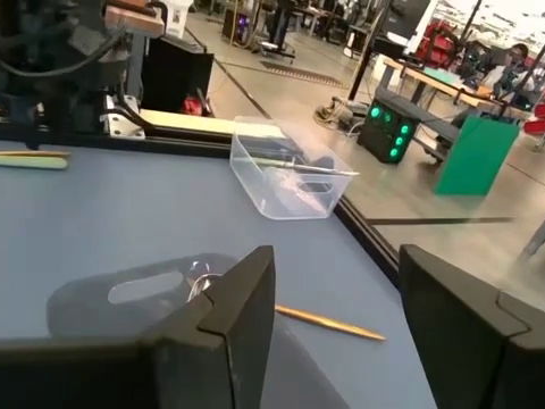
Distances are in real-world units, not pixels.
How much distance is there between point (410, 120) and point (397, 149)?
0.960 feet

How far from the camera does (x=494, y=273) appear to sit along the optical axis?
2387mm

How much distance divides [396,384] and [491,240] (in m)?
2.94

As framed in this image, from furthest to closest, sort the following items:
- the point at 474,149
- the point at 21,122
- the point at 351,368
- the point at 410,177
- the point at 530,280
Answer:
the point at 410,177 → the point at 474,149 → the point at 530,280 → the point at 21,122 → the point at 351,368

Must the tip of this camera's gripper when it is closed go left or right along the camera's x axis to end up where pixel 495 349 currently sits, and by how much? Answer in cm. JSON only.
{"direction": "right", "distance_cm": 1.9}

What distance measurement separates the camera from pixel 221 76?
4.28 m

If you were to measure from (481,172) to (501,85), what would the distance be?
0.84 meters

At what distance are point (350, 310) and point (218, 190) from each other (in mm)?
262

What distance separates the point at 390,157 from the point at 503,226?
3.887 feet

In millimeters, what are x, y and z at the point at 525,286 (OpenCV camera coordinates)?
(1697, 553, 2341)

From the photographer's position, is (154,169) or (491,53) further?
(491,53)

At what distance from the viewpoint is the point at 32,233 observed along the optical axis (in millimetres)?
388

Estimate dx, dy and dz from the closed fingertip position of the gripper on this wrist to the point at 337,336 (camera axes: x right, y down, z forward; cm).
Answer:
(5.0, 11.8, 26.7)

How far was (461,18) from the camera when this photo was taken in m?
3.72

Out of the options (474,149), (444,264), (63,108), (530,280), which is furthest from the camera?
(474,149)

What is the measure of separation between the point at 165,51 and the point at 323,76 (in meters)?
3.40

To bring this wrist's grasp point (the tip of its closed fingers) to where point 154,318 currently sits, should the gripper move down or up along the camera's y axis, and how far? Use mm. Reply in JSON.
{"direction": "down", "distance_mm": 73}

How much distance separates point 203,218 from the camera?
0.49 m

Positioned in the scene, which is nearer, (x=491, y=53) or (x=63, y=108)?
(x=63, y=108)

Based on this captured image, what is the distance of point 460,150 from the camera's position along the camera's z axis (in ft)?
10.24

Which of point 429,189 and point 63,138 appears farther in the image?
point 429,189

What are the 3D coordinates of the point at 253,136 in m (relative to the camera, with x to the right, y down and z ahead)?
(-0.032, -0.120, 0.658)

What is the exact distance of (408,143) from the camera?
3510 mm

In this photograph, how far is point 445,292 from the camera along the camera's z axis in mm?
75

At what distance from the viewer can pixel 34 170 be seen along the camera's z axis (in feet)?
1.57

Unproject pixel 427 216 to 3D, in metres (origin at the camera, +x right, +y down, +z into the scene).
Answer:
(1.229, 0.094, 2.831)

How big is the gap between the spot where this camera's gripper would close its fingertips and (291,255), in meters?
0.37
